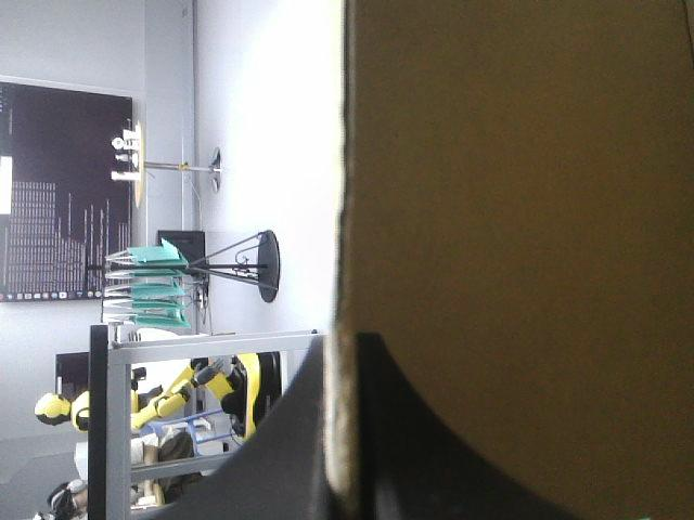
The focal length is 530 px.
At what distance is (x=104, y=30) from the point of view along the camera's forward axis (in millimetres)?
4476

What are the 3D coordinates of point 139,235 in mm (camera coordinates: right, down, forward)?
(-1740, 20, 4618)

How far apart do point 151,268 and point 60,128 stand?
1728 mm

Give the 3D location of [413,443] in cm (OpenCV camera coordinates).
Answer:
(1.0, 2.9, 7.5)

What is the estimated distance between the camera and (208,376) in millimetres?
3329

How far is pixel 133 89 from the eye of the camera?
181.54 inches

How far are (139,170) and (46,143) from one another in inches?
27.91

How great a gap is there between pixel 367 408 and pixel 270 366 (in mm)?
3256

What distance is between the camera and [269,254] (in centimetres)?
355.2

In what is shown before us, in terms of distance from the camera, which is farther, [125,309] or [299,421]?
[125,309]

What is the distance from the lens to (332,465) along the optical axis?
7.1 centimetres

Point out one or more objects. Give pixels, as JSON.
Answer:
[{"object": "board", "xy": [521, 216]}]

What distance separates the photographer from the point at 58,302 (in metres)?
4.30

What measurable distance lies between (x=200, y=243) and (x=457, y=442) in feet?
16.04

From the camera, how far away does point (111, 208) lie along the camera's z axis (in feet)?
14.84

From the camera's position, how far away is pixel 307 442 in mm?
76

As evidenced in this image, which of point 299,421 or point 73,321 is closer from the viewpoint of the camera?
point 299,421

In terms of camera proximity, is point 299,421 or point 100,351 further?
point 100,351
